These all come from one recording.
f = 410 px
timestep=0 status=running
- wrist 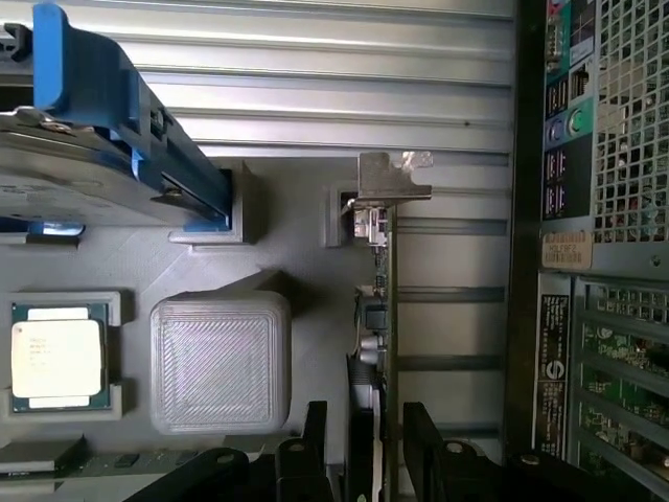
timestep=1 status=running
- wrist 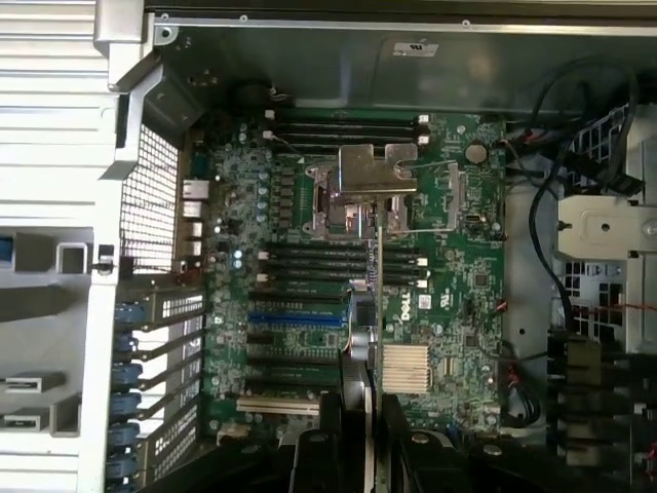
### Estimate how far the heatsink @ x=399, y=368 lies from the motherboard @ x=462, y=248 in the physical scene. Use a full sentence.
Between the motherboard @ x=462, y=248 and the heatsink @ x=399, y=368, the distance is 13.0 cm.

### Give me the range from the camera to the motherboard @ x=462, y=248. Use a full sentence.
The motherboard @ x=462, y=248 lies at roughly 39.0 cm from the camera.

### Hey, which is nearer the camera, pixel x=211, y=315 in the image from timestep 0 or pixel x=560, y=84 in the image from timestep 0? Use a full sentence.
Weighing pixel x=211, y=315 in the image from timestep 0 against pixel x=560, y=84 in the image from timestep 0 for camera distance, the nearer is pixel x=211, y=315 in the image from timestep 0.

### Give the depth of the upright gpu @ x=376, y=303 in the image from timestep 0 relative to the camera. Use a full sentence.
Relative to the camera, the upright gpu @ x=376, y=303 in the image from timestep 0 sits at a depth of 16.1 cm.

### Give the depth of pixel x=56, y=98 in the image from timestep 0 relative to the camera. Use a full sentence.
Seen from the camera, pixel x=56, y=98 in the image from timestep 0 lies at a depth of 6.2 cm.

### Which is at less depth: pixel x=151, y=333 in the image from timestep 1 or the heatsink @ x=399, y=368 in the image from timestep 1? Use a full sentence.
From the camera's viewpoint, the closer of pixel x=151, y=333 in the image from timestep 1 and the heatsink @ x=399, y=368 in the image from timestep 1 is pixel x=151, y=333 in the image from timestep 1.

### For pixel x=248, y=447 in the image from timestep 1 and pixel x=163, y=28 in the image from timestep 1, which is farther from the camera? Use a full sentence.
Seen from the camera, of pixel x=248, y=447 in the image from timestep 1 and pixel x=163, y=28 in the image from timestep 1 the further one is pixel x=163, y=28 in the image from timestep 1.

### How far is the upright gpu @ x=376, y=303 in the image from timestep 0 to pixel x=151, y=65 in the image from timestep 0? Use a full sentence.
The estimated distance from pixel x=151, y=65 in the image from timestep 0 to the upright gpu @ x=376, y=303 in the image from timestep 0 is 18.3 cm.

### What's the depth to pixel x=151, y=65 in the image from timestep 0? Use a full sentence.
Measured from the camera, pixel x=151, y=65 in the image from timestep 0 is 22.6 cm away.

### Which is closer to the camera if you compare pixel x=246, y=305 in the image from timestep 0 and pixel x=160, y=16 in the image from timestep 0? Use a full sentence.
Of pixel x=246, y=305 in the image from timestep 0 and pixel x=160, y=16 in the image from timestep 0, nearest the camera position is pixel x=246, y=305 in the image from timestep 0.

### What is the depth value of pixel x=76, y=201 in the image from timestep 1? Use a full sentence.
The distance between the lens and pixel x=76, y=201 in the image from timestep 1 is 42.6 cm.

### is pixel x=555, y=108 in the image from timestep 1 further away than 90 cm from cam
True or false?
False

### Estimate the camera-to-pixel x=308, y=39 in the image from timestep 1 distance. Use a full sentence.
The z-distance from the camera to pixel x=308, y=39 in the image from timestep 1 is 27.7 cm.

